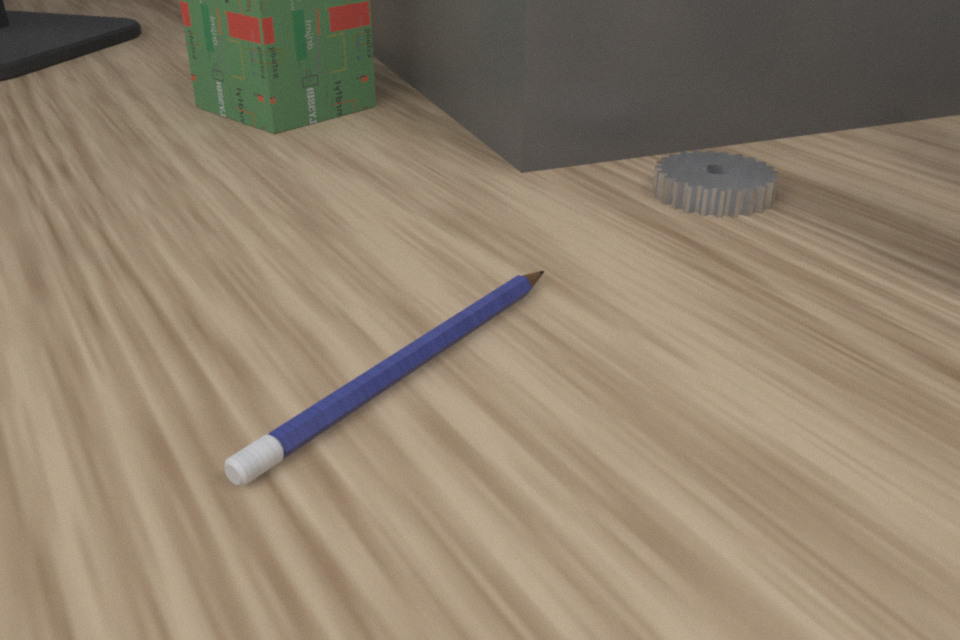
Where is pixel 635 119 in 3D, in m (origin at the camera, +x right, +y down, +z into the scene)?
(0.072, -0.092, 0.403)

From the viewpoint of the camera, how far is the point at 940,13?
44.1 centimetres

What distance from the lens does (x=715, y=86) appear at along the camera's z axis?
41.1 centimetres

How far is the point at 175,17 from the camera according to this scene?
28.21 inches

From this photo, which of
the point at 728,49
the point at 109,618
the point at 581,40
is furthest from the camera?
the point at 728,49

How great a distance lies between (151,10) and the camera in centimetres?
74.4

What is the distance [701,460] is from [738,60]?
0.847ft

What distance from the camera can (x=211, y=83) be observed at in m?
0.46

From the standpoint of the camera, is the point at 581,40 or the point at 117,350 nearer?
the point at 117,350

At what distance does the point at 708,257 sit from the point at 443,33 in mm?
216

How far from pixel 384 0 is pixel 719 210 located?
11.75 inches

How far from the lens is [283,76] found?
0.43 m

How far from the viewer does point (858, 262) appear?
0.31m

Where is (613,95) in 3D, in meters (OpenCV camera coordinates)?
(0.060, -0.101, 0.393)

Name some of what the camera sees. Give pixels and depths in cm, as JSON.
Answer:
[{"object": "pencil", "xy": [372, 383], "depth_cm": 23.3}]

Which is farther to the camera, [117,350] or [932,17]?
[932,17]

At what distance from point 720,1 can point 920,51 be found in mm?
130

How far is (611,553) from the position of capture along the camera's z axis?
0.19 metres
